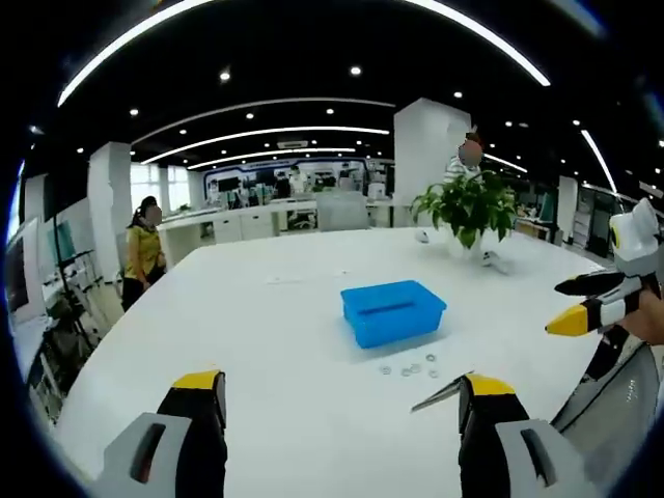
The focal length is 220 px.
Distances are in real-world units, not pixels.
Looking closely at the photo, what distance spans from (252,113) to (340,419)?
431.2cm

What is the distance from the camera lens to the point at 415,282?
458 millimetres

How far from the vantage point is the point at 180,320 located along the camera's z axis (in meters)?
0.397

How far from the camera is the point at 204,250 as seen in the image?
0.929m

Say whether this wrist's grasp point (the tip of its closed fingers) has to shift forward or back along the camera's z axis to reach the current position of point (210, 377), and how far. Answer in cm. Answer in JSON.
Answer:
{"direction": "back", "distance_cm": 3.4}

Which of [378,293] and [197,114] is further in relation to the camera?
[197,114]

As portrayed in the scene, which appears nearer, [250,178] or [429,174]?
[429,174]

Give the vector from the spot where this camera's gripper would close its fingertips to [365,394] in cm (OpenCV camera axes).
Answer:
(2.6, 11.1, 14.1)

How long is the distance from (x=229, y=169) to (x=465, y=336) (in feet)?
20.983

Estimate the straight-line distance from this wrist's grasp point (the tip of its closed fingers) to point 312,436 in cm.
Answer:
16.4

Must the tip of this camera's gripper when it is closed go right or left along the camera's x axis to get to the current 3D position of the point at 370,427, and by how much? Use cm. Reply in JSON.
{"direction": "right", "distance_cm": 2.9}

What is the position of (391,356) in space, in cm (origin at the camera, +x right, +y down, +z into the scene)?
(7.7, 14.1, 32.4)

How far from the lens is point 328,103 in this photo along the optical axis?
3197 mm

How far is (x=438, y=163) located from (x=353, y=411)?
10.643 ft

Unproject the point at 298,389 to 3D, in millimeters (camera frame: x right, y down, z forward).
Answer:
(-62, 168, 265)

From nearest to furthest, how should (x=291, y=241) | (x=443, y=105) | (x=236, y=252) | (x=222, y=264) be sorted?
(x=222, y=264), (x=236, y=252), (x=291, y=241), (x=443, y=105)

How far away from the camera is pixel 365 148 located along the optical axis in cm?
510.4

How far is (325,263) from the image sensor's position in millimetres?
727

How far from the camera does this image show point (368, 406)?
238 millimetres

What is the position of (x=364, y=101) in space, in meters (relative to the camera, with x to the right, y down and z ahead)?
(0.380, -2.988, 3.066)

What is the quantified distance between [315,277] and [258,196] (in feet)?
16.583

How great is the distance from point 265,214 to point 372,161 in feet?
12.470

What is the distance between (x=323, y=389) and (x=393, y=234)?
3.059 feet

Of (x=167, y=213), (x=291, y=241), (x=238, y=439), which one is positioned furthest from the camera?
(x=167, y=213)

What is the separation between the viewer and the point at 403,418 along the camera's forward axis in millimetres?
215

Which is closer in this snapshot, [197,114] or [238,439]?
[238,439]

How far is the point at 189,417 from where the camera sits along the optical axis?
51 millimetres
